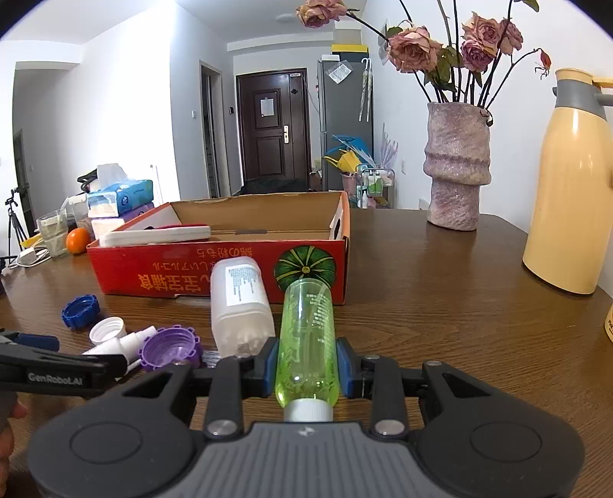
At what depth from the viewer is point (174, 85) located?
2.190 metres

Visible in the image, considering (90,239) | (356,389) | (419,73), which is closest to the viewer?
(356,389)

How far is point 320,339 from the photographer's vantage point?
12.6cm

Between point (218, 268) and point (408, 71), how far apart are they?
54.2 centimetres

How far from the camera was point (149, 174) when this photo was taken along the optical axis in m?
2.519

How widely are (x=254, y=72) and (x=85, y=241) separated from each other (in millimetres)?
4638

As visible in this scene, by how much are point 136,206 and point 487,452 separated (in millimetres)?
664

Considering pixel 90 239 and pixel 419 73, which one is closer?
pixel 90 239

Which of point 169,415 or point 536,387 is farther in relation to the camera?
point 536,387

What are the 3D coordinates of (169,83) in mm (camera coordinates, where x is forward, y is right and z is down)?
(2091, -1364, -1907)

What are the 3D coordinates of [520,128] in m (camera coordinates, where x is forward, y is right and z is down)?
(0.517, 0.561, -0.390)

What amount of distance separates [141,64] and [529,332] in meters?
3.439

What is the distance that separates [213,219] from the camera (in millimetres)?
499

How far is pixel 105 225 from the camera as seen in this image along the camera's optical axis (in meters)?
0.481

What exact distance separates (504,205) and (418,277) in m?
0.576

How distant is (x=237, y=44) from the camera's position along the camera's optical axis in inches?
131.88

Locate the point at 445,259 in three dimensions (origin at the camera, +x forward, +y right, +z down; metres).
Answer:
(0.379, 0.199, -0.024)

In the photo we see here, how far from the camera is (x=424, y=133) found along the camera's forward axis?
4.263 feet

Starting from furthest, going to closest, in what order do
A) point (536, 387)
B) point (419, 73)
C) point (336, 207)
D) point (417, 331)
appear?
1. point (419, 73)
2. point (336, 207)
3. point (417, 331)
4. point (536, 387)

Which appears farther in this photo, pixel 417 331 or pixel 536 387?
pixel 417 331

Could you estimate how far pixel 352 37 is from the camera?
8.673 feet

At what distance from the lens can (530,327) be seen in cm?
22.8
